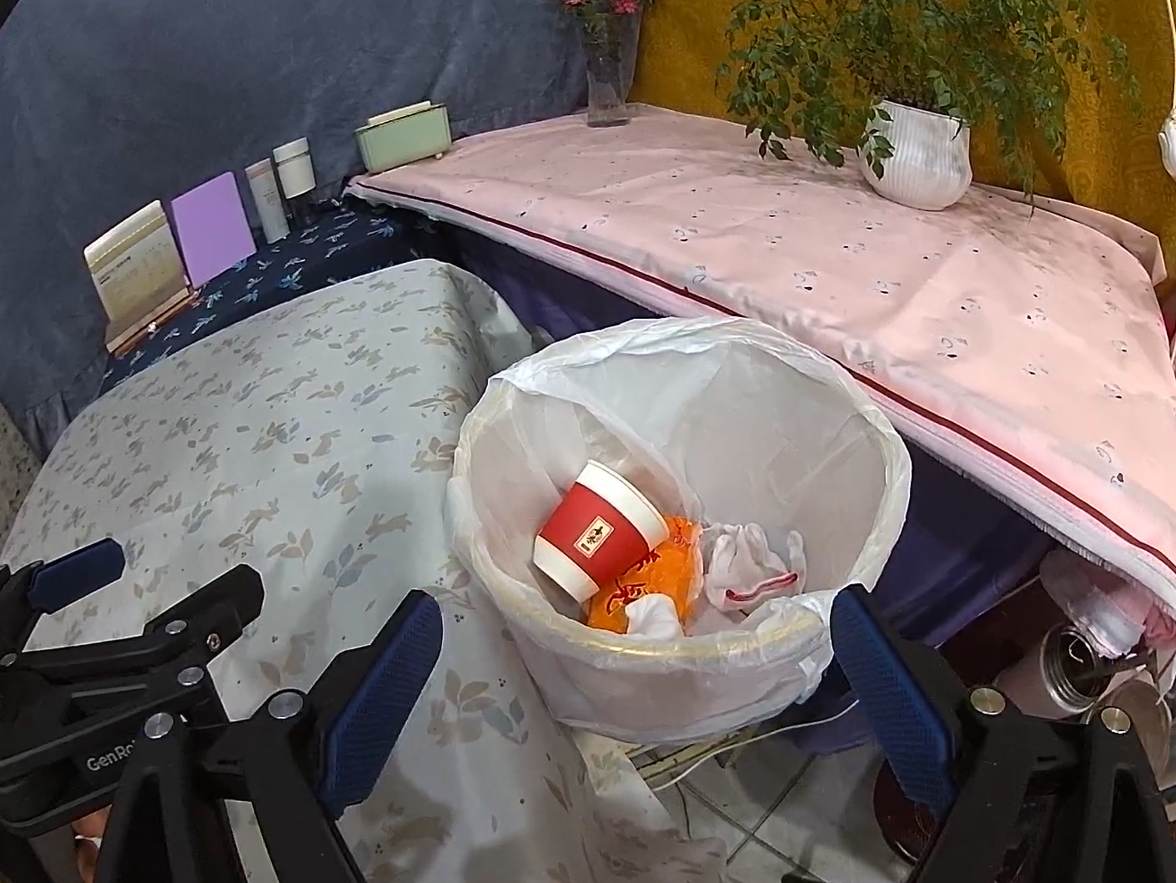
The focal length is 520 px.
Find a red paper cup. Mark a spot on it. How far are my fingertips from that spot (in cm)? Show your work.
Where the fingertips would meet: pixel (642, 599), depth ≈ 12.9 cm
Red paper cup: pixel (597, 532), depth ≈ 36.0 cm
Ahead = object depth − fingertip depth = 36.0 − 12.9 = 23.1 cm
Right of the fingertips ≈ -3.0 cm
Down from the fingertips ≈ 1.6 cm
Straight-line distance = √(ahead² + right² + down²) = √(23.1² + (-3.0)² + 1.6²) = 23.3 cm
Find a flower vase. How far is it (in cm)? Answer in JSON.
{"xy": [609, 87], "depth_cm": 95.0}
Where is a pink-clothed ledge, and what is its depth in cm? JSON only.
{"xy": [884, 270], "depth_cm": 39.2}
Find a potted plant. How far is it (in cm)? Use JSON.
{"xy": [917, 153], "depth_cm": 48.2}
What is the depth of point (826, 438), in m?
0.328
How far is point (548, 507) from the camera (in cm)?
37.1
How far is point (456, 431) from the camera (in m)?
0.318
